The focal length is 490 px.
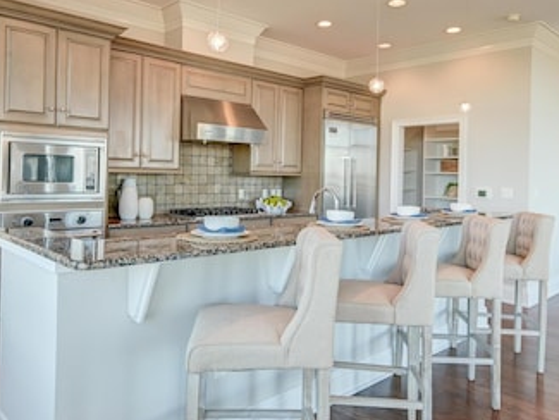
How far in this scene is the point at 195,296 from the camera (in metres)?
2.21

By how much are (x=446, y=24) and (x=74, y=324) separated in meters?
4.57

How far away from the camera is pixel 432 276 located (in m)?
2.28

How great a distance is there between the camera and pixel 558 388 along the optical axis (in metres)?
3.22

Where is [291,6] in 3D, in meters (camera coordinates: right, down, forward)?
(0.11, -1.92, 4.43)

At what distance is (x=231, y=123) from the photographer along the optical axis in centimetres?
463

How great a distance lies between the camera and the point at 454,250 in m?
3.83

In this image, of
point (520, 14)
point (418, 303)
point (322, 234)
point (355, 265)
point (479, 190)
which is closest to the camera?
point (322, 234)

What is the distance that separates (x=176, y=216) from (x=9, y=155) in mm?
1608

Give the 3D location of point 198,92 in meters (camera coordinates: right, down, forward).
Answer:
(-0.78, -1.14, 4.60)

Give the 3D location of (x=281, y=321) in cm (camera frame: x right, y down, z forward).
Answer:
(0, 41, 191)

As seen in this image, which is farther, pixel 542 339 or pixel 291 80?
pixel 291 80

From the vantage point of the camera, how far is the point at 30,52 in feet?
10.8

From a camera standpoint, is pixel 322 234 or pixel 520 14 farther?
pixel 520 14

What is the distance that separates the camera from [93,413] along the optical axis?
1.93 m

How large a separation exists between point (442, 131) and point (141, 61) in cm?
474

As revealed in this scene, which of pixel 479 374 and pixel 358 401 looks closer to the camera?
pixel 358 401

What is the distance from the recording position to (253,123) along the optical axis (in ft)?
16.0

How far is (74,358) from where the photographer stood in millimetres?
1861

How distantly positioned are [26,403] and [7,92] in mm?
2123

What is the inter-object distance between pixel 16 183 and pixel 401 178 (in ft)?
14.7

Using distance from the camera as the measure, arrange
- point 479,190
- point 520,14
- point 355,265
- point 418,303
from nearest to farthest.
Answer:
point 418,303
point 355,265
point 520,14
point 479,190

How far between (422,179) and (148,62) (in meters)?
4.68
